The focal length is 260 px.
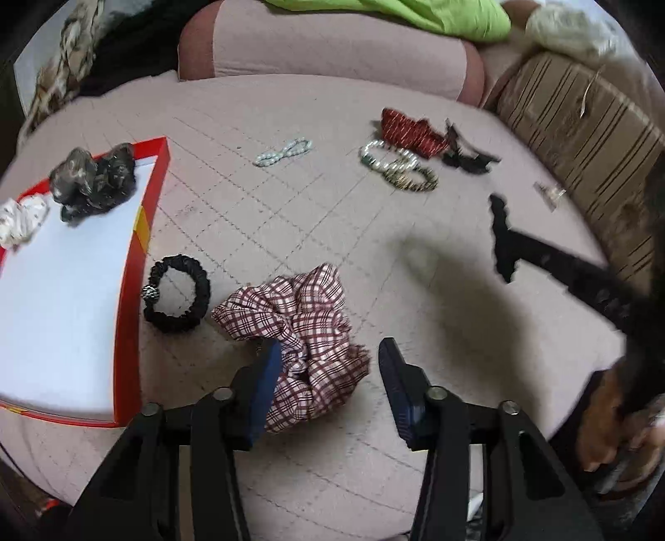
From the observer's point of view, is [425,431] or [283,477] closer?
[425,431]

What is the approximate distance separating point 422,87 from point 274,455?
74.1cm

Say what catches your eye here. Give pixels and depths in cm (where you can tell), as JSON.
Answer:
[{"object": "red-rimmed white tray", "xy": [141, 258], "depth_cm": 15.0}, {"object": "dark scrunchie", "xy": [94, 178]}, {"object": "bead", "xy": [177, 293], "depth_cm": 15.5}, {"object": "red-plaid scrunchie", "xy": [299, 325], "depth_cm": 12.8}]

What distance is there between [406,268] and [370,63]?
0.540 metres

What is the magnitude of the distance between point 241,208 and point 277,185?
0.043 m

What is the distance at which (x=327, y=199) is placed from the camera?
22.5 cm

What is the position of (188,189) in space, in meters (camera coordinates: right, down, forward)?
(-0.134, -0.084, 0.205)

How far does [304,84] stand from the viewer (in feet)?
1.211

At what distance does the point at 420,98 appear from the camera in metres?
0.435

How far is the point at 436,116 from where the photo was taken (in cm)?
38.5

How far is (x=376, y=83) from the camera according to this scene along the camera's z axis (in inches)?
17.40

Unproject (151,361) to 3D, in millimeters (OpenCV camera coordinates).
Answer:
(-114, 53, 128)

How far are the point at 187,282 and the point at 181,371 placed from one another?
63mm

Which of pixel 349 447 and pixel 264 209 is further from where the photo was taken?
pixel 264 209

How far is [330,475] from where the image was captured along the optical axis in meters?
0.117

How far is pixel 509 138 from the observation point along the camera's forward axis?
1.464ft

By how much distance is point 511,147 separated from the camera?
0.416 meters

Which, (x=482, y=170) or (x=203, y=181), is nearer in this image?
(x=203, y=181)
